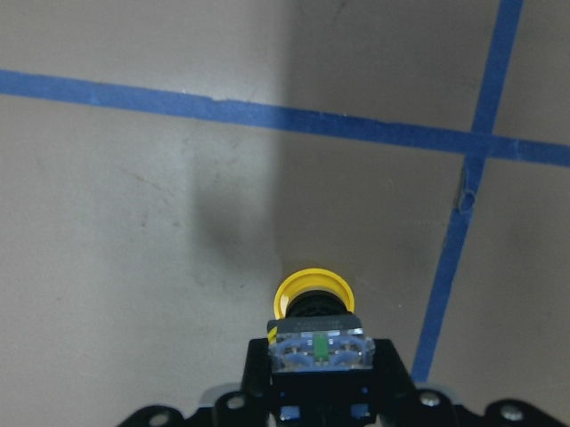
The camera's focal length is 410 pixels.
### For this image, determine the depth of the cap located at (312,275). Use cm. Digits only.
19.7

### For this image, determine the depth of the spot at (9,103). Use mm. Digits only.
172

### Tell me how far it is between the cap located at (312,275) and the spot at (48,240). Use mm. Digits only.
123

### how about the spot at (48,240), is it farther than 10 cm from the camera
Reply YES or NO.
YES

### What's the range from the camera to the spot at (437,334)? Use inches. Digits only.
8.5

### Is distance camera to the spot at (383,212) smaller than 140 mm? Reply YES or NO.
NO

